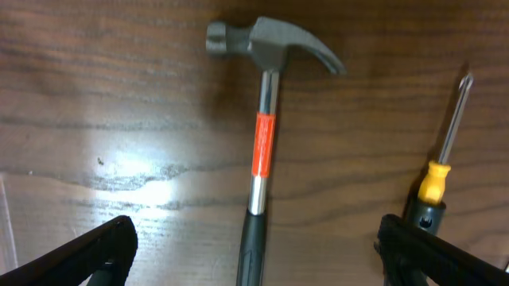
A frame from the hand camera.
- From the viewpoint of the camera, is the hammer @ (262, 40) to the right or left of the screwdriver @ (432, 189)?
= left
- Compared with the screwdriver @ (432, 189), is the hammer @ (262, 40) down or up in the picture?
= up
